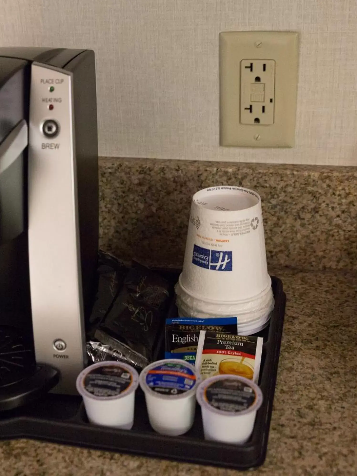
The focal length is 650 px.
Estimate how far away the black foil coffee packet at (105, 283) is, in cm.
76.2
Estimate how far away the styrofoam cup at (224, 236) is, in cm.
71.1
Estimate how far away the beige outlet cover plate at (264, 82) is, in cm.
80.9
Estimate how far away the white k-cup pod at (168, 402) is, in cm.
60.2
